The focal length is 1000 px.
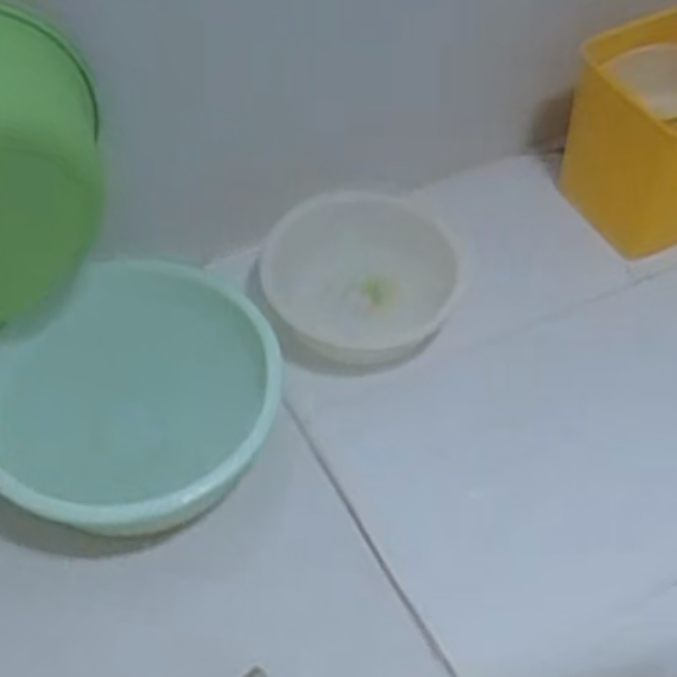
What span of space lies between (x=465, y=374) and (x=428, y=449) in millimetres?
125

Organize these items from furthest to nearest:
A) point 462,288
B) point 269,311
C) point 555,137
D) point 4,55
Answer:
point 555,137 → point 462,288 → point 269,311 → point 4,55

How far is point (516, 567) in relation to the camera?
4.020 feet

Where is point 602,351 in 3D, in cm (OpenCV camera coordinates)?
(36.6, 1.9, 139.5)

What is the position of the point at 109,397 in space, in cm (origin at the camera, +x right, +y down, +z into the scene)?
(-25.2, 6.5, 108.8)

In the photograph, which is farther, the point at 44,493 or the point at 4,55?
the point at 44,493

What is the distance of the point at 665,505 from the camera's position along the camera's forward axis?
126.5 centimetres

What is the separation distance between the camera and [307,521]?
1215mm

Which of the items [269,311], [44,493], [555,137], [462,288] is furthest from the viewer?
[555,137]

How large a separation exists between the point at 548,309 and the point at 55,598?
764 mm

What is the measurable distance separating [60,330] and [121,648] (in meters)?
0.440

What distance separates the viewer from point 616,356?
1.393m

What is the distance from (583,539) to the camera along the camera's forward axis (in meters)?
1.240

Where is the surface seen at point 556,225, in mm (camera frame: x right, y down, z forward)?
(302, -155, 1399)

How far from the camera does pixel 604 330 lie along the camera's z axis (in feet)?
4.599

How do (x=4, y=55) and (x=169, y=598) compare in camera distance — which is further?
(x=169, y=598)

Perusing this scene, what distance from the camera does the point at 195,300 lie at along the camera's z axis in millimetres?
1145

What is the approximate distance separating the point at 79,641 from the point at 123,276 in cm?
47.5

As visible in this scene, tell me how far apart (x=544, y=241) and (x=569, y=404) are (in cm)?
22.8

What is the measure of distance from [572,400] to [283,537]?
17.27 inches

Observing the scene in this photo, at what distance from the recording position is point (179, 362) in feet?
3.642

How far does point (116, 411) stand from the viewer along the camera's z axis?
1090 mm

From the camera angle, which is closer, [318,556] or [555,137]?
[318,556]
